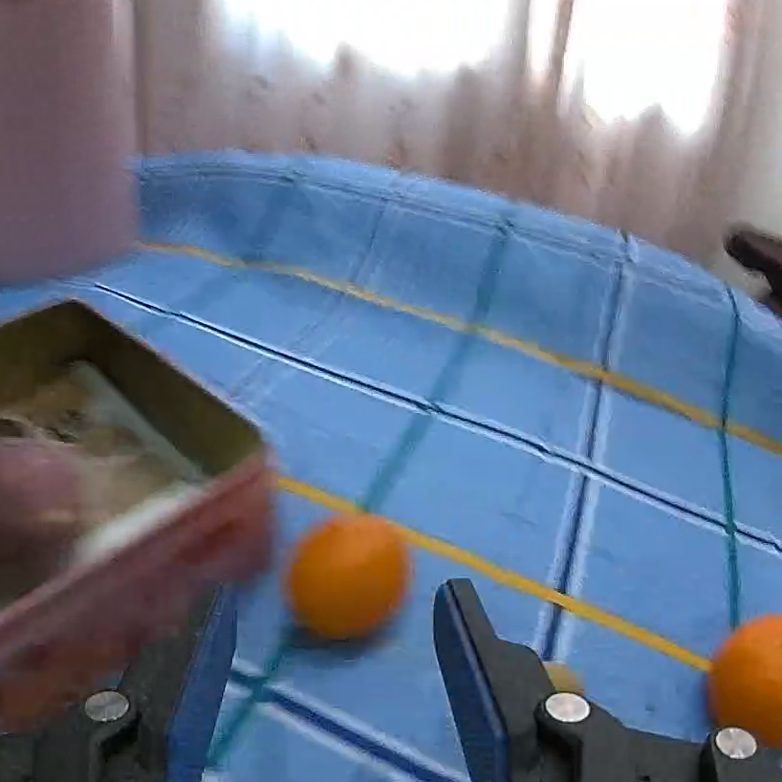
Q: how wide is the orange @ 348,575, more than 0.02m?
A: yes
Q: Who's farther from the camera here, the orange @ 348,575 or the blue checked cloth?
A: the blue checked cloth
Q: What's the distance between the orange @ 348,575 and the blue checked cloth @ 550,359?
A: about 0.204m
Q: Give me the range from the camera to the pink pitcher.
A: about 0.275m
